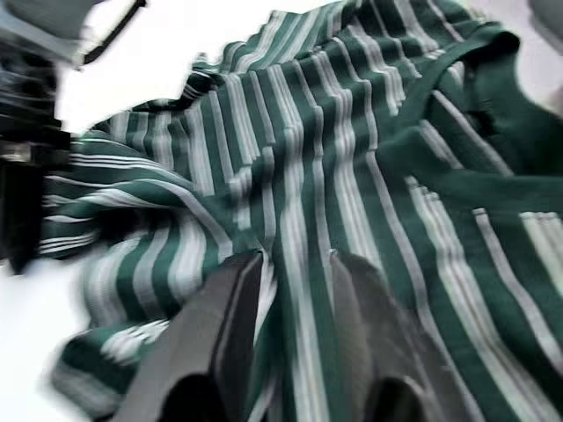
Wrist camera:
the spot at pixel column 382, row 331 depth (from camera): 6.0 centimeters
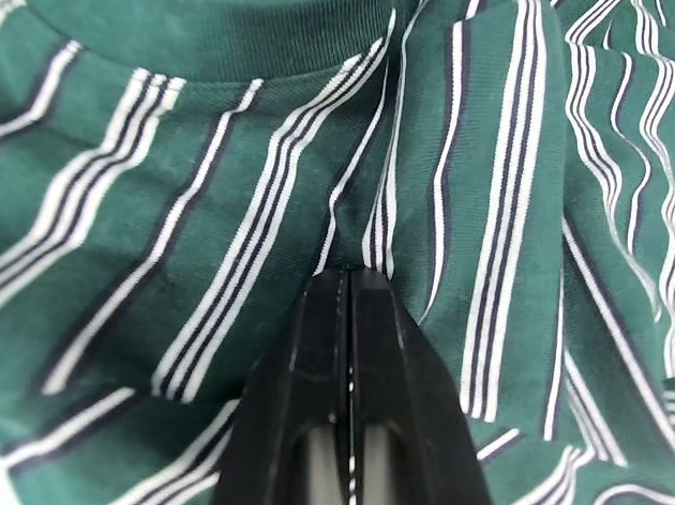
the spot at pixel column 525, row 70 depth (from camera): 9.5 centimeters
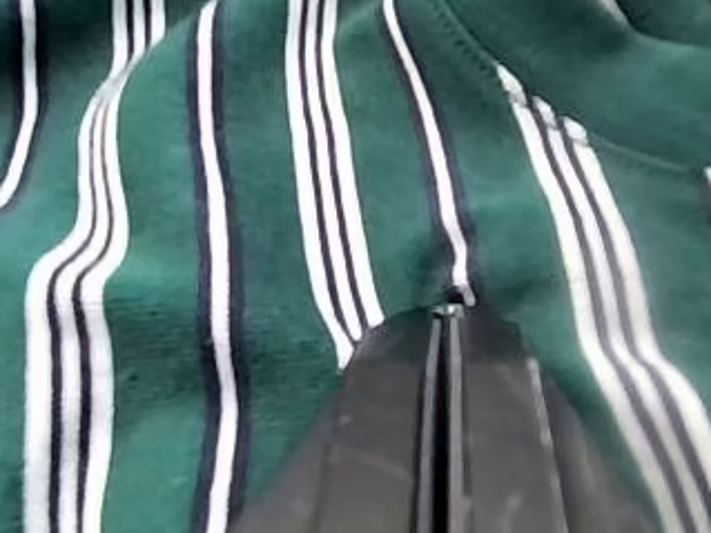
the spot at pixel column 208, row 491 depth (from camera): 8.9 centimeters
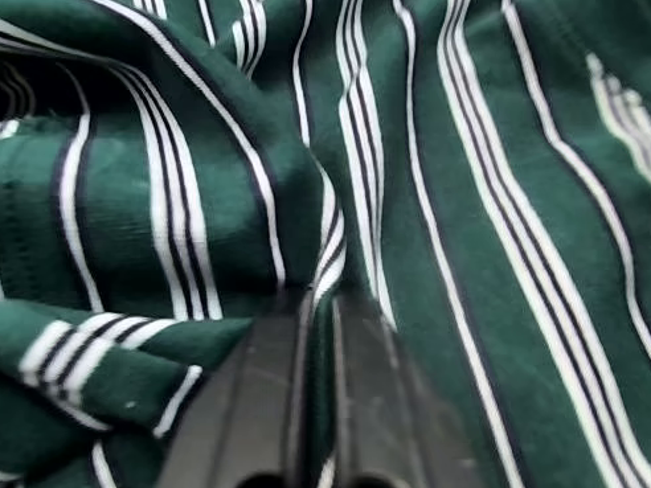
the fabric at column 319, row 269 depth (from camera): 8.6 centimeters
